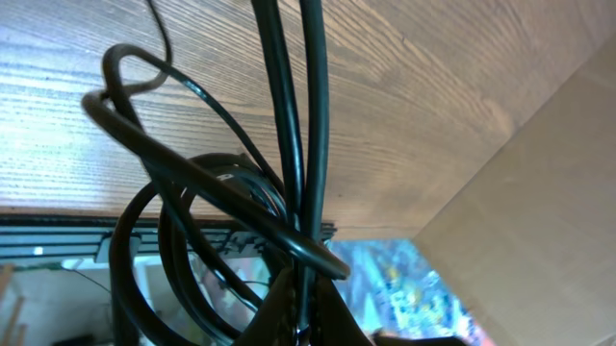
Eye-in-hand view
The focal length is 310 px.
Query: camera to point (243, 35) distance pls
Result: About 32.5 cm
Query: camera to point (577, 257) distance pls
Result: About 68.6 cm
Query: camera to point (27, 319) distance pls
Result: About 132.9 cm
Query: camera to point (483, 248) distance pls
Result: About 83.6 cm
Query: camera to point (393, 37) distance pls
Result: About 41.5 cm
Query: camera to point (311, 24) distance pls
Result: About 8.3 cm
